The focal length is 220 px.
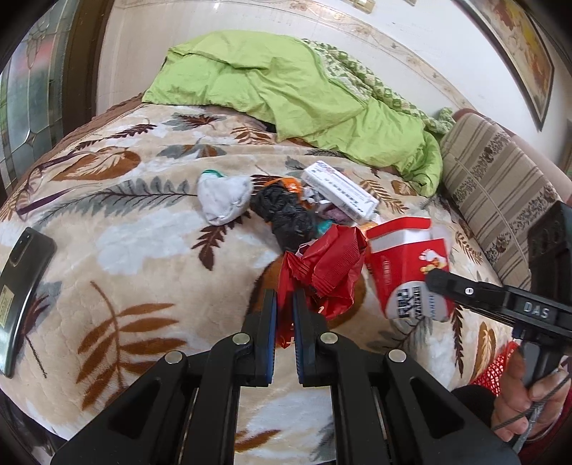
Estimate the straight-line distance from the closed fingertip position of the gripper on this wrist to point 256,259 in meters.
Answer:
0.105

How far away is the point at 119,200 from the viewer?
215 millimetres

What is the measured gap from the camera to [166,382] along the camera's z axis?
0.168ft

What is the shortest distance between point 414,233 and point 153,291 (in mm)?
229

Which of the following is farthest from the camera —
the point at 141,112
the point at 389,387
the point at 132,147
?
the point at 141,112

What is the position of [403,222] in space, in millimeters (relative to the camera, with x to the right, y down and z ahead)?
(103, -14, 172)

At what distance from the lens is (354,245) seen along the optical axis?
0.129m

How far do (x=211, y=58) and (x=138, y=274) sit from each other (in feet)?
2.083

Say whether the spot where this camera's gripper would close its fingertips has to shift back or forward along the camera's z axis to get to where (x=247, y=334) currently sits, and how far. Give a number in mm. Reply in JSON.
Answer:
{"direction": "back", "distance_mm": 50}

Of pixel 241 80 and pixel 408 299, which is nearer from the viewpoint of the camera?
pixel 408 299

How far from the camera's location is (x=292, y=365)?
15.9cm

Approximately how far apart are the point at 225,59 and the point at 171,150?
362 mm

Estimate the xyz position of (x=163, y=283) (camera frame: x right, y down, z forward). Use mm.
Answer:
(-107, 40, 170)

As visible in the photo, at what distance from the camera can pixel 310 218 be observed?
0.233 metres

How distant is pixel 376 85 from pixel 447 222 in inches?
23.16

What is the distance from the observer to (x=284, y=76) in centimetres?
49.0

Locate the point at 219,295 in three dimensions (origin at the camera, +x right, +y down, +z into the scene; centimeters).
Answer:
(-5.8, 5.0, 18.4)

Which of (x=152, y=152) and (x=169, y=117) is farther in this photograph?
(x=169, y=117)

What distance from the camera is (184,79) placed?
1.551 ft

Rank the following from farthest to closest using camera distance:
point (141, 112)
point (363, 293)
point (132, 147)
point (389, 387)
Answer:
point (141, 112)
point (132, 147)
point (363, 293)
point (389, 387)

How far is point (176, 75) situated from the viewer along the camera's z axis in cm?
47.3

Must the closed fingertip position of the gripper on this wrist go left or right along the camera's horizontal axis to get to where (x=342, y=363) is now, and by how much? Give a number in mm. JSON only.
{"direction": "right", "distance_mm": 19}

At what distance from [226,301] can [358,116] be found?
0.696 meters

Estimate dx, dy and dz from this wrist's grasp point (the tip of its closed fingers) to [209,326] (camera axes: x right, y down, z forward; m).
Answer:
(-0.061, 0.036, 0.029)

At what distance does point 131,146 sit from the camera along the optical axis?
0.317 m

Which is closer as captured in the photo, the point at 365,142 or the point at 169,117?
the point at 169,117

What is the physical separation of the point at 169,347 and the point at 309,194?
23.8 cm
